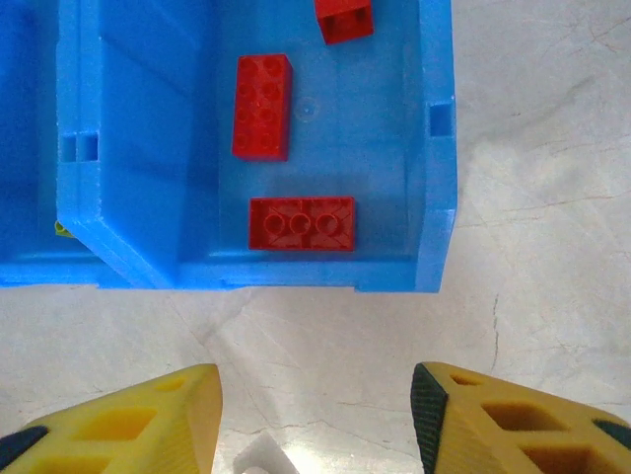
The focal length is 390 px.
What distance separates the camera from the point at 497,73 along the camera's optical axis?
23.5cm

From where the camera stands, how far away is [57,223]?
0.887 feet

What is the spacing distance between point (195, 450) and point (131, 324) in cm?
23.9

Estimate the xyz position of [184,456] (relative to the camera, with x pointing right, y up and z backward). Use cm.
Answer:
(-2.2, -3.9, -6.8)

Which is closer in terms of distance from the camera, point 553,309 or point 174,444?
point 174,444

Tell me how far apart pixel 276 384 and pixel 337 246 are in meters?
0.106

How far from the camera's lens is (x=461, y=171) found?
0.238 meters

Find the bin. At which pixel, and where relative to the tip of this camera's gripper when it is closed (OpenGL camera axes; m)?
(434, 148), offset (0.042, 0.066, -0.042)

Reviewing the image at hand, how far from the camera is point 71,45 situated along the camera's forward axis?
16.6cm

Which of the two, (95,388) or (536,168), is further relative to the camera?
(95,388)

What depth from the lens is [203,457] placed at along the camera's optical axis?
0.262 ft

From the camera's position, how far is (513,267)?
0.231 meters

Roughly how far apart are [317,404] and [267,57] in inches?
8.87

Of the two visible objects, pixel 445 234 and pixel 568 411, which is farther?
pixel 445 234

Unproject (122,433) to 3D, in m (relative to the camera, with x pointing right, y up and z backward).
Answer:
(-0.035, -0.036, -0.071)

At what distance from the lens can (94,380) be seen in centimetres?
29.1

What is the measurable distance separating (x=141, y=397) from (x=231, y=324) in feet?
0.653

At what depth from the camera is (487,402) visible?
2.75 inches
